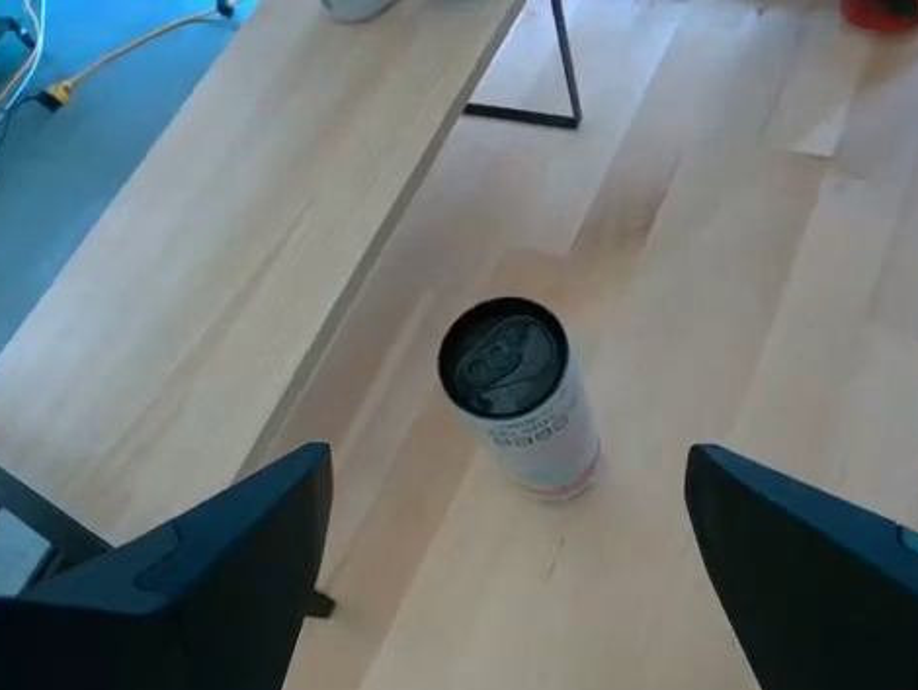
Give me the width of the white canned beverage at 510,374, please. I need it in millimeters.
Roughly 47 mm

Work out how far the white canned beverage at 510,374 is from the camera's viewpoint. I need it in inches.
Roughly 10.0 in

